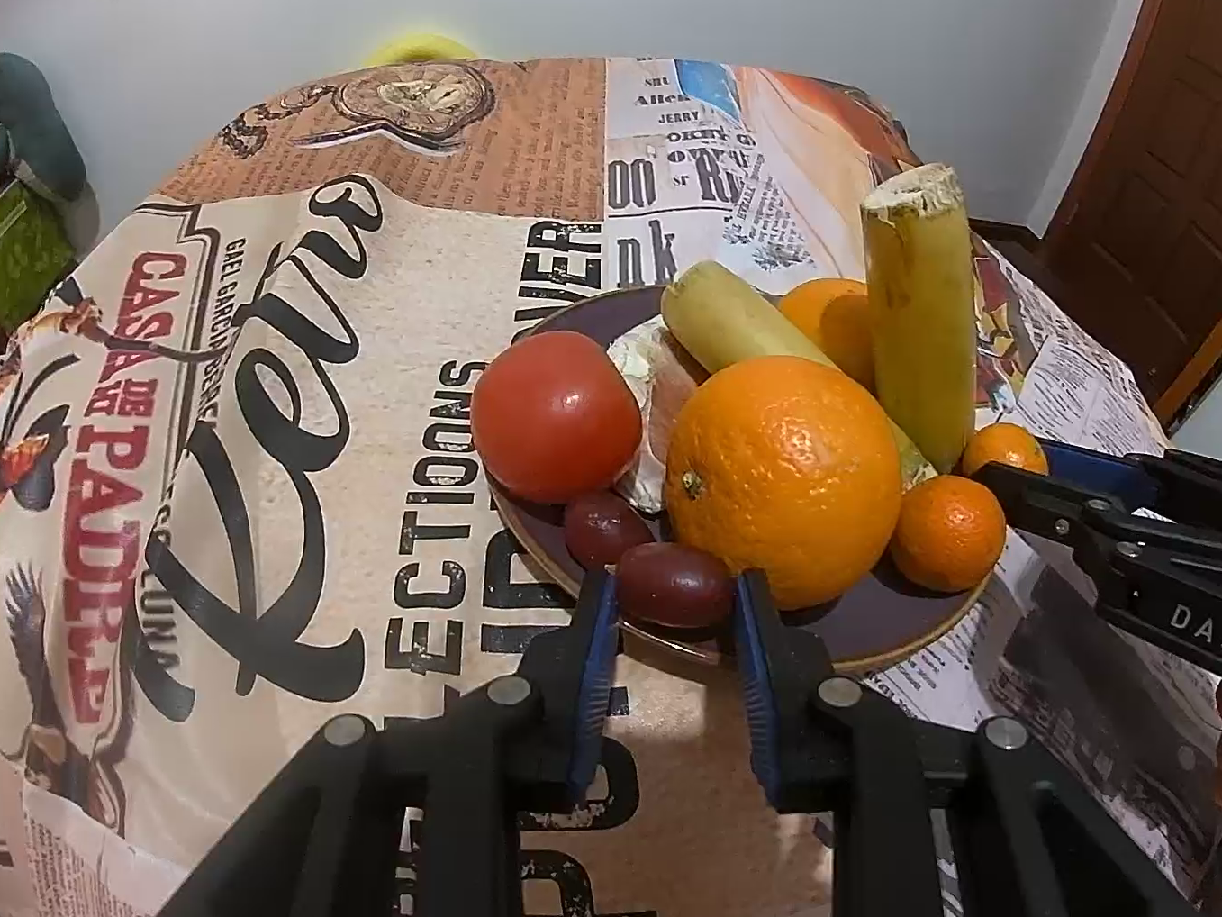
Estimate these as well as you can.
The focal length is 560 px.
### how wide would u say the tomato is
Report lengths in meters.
0.04 metres

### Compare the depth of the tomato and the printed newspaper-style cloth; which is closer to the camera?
The tomato

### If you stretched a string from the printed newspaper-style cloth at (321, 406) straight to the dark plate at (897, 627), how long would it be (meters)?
0.22 metres

